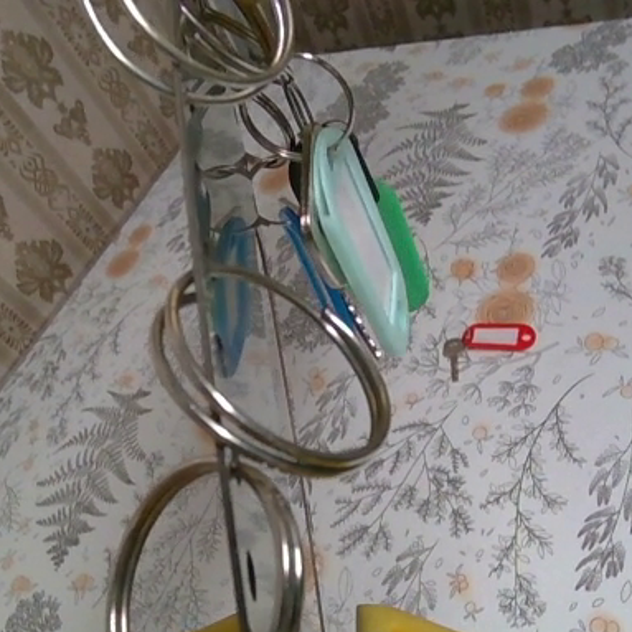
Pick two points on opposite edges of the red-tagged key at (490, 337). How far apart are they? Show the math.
Real span ≈ 4.8 cm
Edges: (462, 337), (535, 337)
Apparent span = 535 - 462 = 73 px
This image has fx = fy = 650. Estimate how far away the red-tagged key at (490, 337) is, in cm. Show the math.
Depth = focal length · real span / apparent span = 650 · 4.8 / 73 = 42.7 cm
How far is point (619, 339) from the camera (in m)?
0.403
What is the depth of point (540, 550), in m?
0.350
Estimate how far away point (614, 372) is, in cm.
39.2
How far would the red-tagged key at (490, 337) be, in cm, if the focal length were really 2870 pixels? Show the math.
Depth = focal length · real span / apparent span = 2870 · 4.8 / 73 = 188.7 cm
